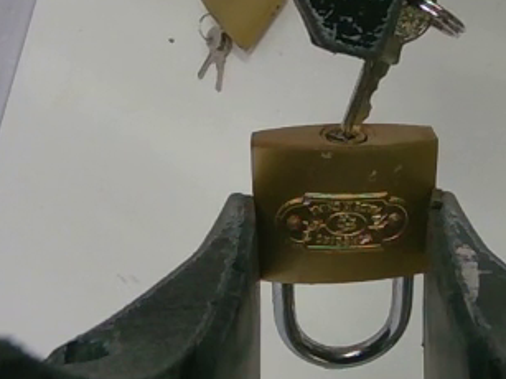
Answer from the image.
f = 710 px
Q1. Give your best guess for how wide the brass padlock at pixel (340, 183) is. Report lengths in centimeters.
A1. ~3.4 centimeters

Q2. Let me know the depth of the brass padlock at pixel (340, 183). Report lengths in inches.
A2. ~5.4 inches

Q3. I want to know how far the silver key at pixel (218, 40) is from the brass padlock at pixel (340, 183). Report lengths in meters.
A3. ~0.431 meters

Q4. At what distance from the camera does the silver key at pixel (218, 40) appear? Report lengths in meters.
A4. ~0.550 meters

